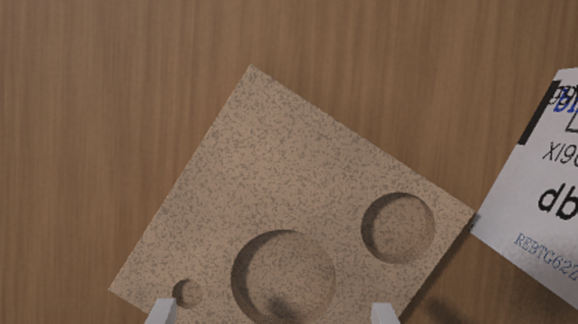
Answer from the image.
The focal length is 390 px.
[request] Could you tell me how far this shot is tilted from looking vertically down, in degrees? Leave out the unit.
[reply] 9
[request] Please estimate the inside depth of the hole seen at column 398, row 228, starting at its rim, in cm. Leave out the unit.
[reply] 1.3
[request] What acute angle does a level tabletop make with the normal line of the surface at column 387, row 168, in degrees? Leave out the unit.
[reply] 90
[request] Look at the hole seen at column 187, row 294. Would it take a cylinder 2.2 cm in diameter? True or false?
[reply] false
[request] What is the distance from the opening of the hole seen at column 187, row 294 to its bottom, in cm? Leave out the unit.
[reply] 0.5
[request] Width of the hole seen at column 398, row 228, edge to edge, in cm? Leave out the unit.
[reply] 3.4
